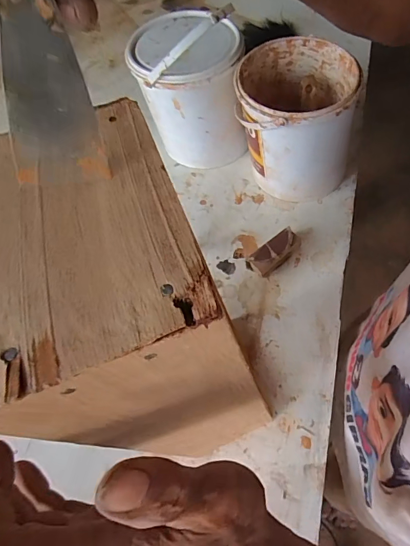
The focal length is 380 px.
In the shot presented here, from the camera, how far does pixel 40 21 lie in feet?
0.48

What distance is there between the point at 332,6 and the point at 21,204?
24.0cm

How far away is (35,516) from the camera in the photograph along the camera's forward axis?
0.24 metres

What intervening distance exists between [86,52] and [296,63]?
22.26 inches

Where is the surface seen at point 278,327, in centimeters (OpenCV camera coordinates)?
(11.5, 7.5, 54.5)

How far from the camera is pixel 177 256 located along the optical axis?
172 millimetres

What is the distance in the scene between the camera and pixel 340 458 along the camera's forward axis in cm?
59.0

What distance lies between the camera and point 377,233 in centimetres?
156.8

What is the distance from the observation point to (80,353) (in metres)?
0.16

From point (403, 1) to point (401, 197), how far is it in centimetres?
150.6

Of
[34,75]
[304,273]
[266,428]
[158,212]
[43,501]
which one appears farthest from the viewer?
[304,273]

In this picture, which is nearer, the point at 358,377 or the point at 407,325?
the point at 407,325

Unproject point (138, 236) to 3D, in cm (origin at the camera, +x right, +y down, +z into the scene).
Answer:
(-2.6, -1.8, 18.1)

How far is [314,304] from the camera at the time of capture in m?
0.55

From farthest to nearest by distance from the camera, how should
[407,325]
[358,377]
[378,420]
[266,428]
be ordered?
1. [266,428]
2. [358,377]
3. [378,420]
4. [407,325]

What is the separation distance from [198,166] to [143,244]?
22.05 inches

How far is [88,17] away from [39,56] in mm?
24

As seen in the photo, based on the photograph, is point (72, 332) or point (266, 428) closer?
point (72, 332)

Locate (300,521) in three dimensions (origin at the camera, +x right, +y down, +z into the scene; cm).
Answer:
(11.8, 28.0, 44.5)

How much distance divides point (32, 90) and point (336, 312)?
47.2 centimetres

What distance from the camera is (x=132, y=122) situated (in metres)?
0.22

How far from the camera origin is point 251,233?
623 millimetres

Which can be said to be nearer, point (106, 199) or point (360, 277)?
point (106, 199)
